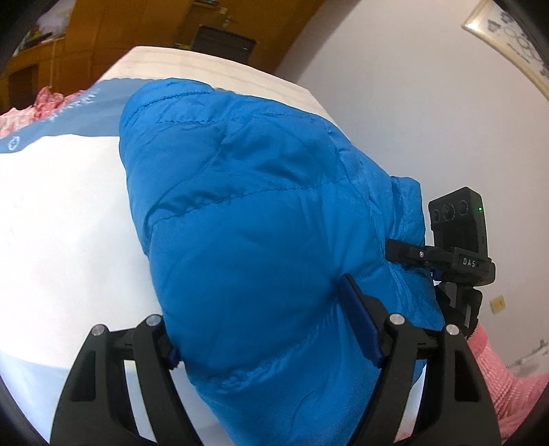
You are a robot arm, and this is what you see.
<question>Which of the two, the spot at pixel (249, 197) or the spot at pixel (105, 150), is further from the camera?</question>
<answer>spot at pixel (105, 150)</answer>
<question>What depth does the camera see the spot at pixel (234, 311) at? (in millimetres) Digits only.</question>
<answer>84</answer>
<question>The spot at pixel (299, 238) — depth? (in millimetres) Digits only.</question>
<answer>111</answer>
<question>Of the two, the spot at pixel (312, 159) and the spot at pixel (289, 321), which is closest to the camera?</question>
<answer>spot at pixel (289, 321)</answer>
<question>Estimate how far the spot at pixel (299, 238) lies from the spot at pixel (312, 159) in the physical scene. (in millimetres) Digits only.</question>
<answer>59</answer>
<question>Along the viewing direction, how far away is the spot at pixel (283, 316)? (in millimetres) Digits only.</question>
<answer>94</answer>
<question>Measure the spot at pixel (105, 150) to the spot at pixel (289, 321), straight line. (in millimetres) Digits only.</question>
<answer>352</answer>
